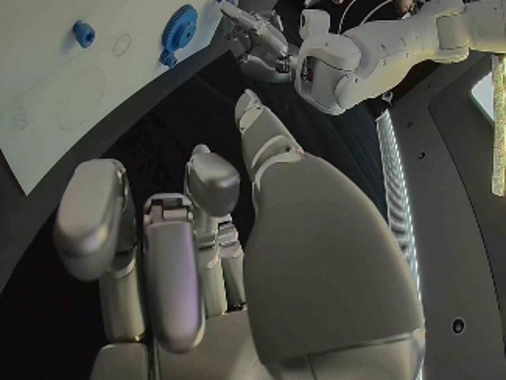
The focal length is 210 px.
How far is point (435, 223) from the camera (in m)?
1.270
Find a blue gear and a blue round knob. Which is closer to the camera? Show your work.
Blue gear: pixel (181, 27), depth ≈ 23.8 cm
Blue round knob: pixel (87, 38), depth ≈ 10.5 cm
Compare the depths: 10.5 < 23.8
Answer: blue round knob
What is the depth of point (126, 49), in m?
0.185
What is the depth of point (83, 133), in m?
0.195
